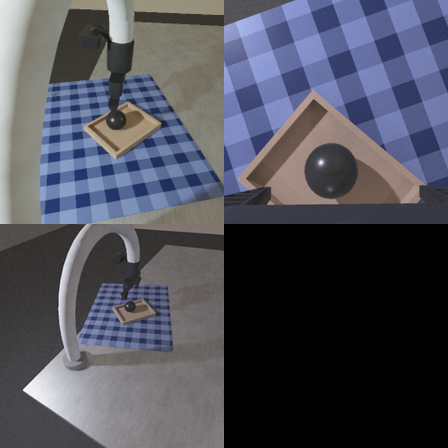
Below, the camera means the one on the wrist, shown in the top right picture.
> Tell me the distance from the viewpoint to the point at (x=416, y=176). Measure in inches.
about 9.0 in
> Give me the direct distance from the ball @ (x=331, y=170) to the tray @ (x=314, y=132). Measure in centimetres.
about 6.5 cm
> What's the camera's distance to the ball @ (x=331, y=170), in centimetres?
about 17.3 cm
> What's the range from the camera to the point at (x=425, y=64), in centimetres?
about 23.3 cm
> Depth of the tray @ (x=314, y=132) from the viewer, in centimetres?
about 22.7 cm
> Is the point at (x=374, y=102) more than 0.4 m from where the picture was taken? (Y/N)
N
